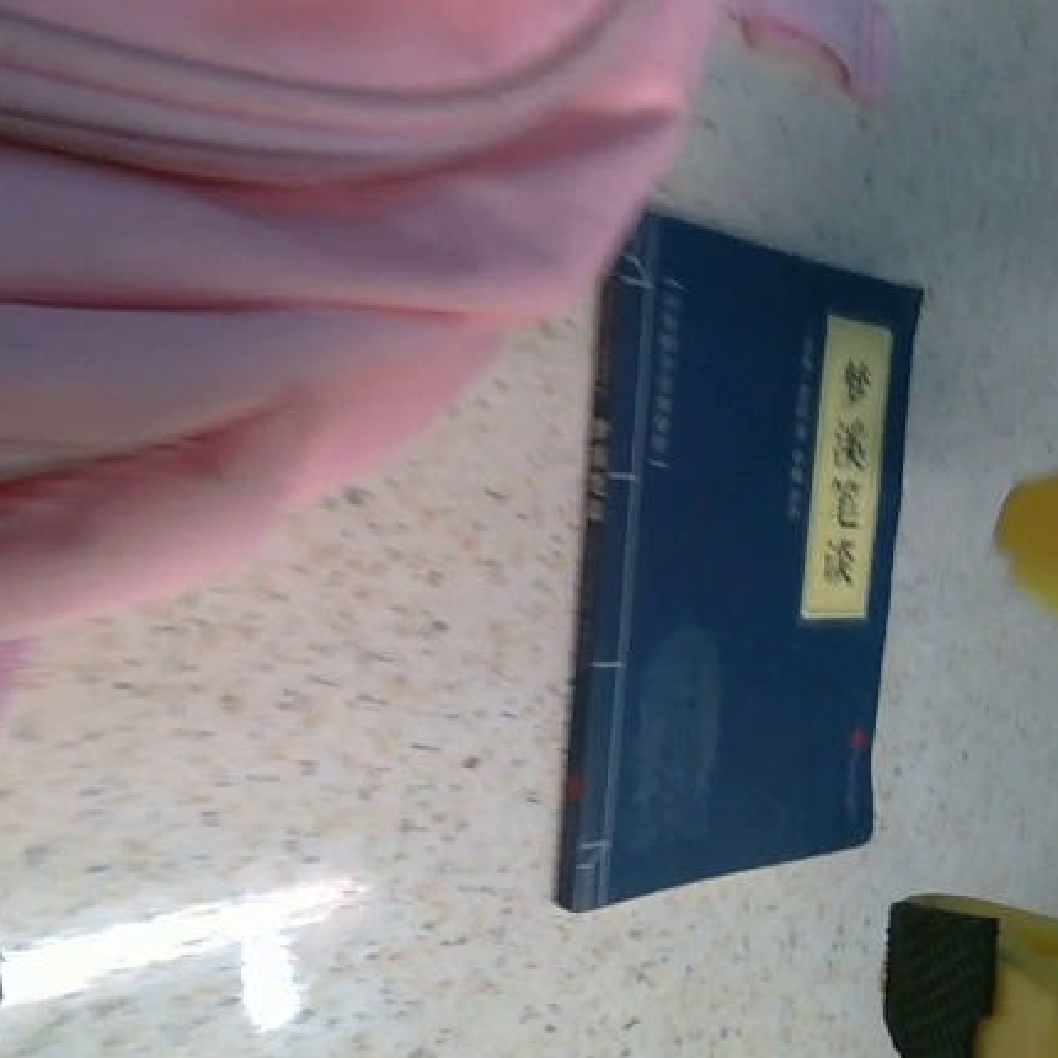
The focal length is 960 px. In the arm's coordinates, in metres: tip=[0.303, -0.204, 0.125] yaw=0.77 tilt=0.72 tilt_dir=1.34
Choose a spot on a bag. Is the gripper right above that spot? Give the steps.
Bag: pixel (75, 321)
Going straight down, the gripper lands at: (85, 717)
Error right in the picture ≈ -0.021 m
Error up in the picture ≈ 0.063 m
Picture right, in the arm's axes = (cos(yaw), sin(yaw)) = (cos(0.77), sin(0.77)) = (0.718, 0.696)
Picture up, in the arm's axes = (-sin(yaw), cos(yaw)) = (-0.696, 0.718)
Move = error right · picture right + error up · picture up = -0.021 · (0.718, 0.696) + 0.063 · (-0.696, 0.718) = (-0.059, 0.031) m
Target = tip + move = (0.303, -0.204) + (-0.059, 0.031) = (0.244, -0.173) m
Length of the move = √((-0.059)² + 0.031²) = 0.067 m
Lined up (within 0.02 m)? 0.067 ≥ 0.02, so no
